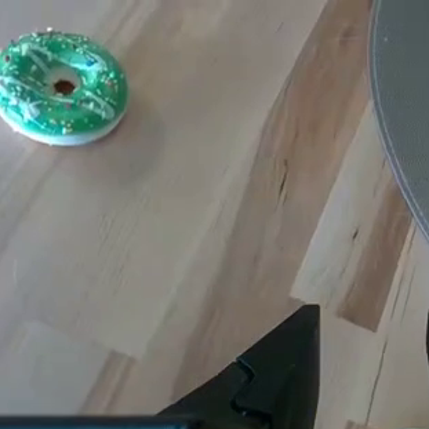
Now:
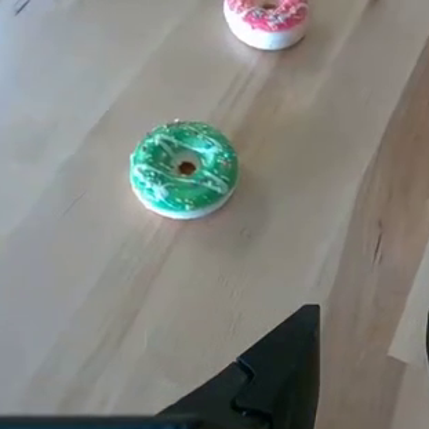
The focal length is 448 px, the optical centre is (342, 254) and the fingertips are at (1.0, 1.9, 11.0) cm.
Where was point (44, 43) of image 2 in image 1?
out of view
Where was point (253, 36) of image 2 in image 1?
out of view
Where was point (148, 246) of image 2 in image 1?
[16, 174]
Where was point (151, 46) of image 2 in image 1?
out of view
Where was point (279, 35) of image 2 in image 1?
out of view
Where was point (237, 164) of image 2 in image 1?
[127, 88]
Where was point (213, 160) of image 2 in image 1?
[95, 79]
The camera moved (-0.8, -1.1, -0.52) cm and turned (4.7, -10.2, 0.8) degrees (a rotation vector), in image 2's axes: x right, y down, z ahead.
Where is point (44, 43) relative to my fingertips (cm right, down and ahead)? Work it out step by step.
Same point in image 1: out of view, so can't triangulate
Depth ≈ 23.7 cm
Right of the camera ≈ -16.0 cm
Down from the camera ≈ -11.3 cm
From the fingertips = (right, down, depth) − fingertips = (-16.0, -11.3, 23.7) − (1.0, 1.9, 11.0) = (-17.0, -13.2, 12.7) cm
Between the fingers? no
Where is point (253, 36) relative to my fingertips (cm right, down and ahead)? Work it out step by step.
Same point in image 1: out of view, so can't triangulate
Depth ≈ 24.5 cm
Right of the camera = (x − centre x) × depth / focal length = (253 − 342) × 24.5 / 448 = -4.9 cm
Down from the camera = (y − centre y) × depth / focal length = (36 − 254) × 24.5 / 448 = -11.9 cm
From the fingertips = (right, down, depth) − fingertips = (-4.9, -11.9, 24.5) − (1.0, 1.9, 11.0) = (-5.9, -13.8, 13.5) cm
Between the fingers? no
